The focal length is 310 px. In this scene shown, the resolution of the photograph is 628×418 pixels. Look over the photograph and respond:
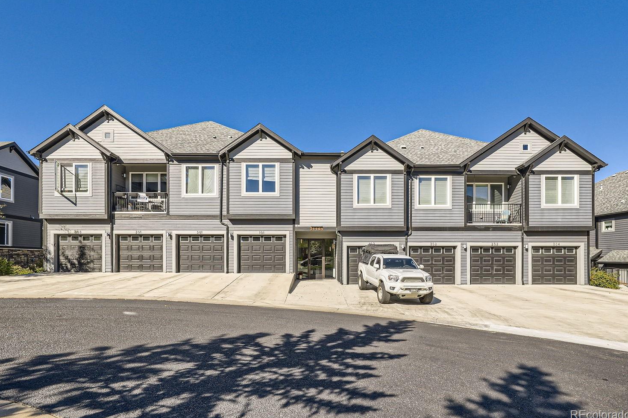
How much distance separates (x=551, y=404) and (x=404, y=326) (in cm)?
434

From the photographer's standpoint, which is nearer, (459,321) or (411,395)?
(411,395)

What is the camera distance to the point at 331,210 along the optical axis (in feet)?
57.5

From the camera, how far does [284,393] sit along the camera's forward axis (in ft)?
15.3

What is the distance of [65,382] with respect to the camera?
188 inches

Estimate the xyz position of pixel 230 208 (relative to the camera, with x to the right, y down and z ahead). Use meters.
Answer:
(-4.54, -0.03, 16.75)

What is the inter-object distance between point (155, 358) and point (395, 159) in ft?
47.3

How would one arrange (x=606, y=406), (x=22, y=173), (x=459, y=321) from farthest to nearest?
(x=22, y=173)
(x=459, y=321)
(x=606, y=406)

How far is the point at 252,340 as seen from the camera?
22.9 ft

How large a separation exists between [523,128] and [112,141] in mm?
23731

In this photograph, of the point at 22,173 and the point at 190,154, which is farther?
the point at 22,173

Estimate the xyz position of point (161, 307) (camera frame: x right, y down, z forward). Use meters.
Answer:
(-4.95, 3.19, 9.91)

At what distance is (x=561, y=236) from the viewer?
17011 mm

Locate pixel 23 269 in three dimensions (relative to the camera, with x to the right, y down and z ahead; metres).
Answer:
(-16.18, 3.37, 17.04)

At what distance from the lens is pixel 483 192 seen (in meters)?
19.0

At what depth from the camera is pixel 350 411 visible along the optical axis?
4254 mm

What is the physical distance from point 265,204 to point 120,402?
505 inches

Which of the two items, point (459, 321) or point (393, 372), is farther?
point (459, 321)

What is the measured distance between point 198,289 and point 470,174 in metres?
15.3

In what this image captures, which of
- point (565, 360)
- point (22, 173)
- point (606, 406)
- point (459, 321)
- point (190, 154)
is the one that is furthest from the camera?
point (22, 173)

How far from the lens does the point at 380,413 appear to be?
4211 mm

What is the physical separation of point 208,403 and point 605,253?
30214mm

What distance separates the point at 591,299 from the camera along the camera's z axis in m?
13.3
